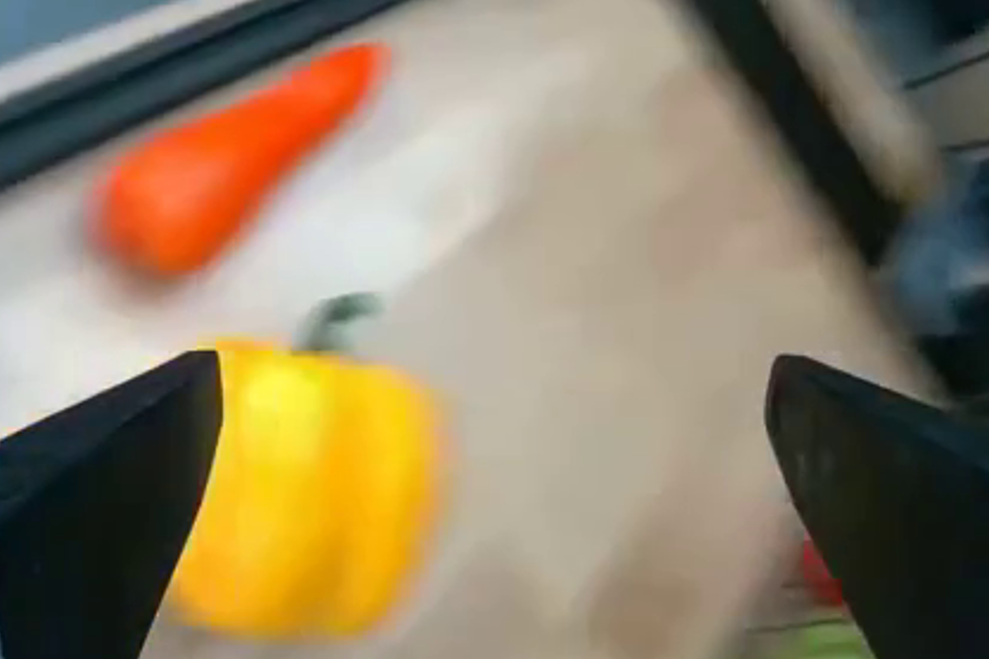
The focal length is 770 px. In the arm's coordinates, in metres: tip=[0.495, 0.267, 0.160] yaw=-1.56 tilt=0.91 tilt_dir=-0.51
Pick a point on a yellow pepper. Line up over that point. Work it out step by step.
Yellow pepper: pixel (321, 494)
Spot straight below the gripper: (265, 466)
Gap right in the picture: about 0.015 m
Gap up in the picture: about -0.005 m
Picture right, in the arm's axes = (cos(yaw), sin(yaw)) = (cos(-1.56), sin(-1.56)) = (0.011, -1.000)
Picture up, in the arm's axes = (-sin(yaw), cos(yaw)) = (1.000, 0.011)
Move = gap right * picture right + gap up * picture up = 0.015 * (0.011, -1.000) + (-0.005) * (1.000, 0.011) = (-0.005, -0.015) m
Goal = tip + move = (0.495, 0.267) + (-0.005, -0.015) = (0.490, 0.252) m
Length of the move = sqrt((-0.005)^2 + (-0.015)^2) = 0.016 m
Lined up before moving (within 0.02 m)? 0.016 < 0.02, so yes
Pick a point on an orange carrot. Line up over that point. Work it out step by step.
Orange carrot: pixel (190, 186)
Spot straight below the gripper: (265, 466)
Gap right in the picture: about -0.019 m
Gap up in the picture: about 0.082 m
Picture right, in the arm's axes = (cos(yaw), sin(yaw)) = (cos(-1.56), sin(-1.56)) = (0.011, -1.000)
Picture up, in the arm's axes = (-sin(yaw), cos(yaw)) = (1.000, 0.011)
Move = gap right * picture right + gap up * picture up = -0.019 * (0.011, -1.000) + 0.082 * (1.000, 0.011) = (0.082, 0.020) m
Goal = tip + move = (0.495, 0.267) + (0.082, 0.020) = (0.577, 0.287) m
Length of the move = sqrt(0.082^2 + 0.020^2) = 0.084 m
Lined up before moving (within 0.02 m)? 0.084 >= 0.02, so no
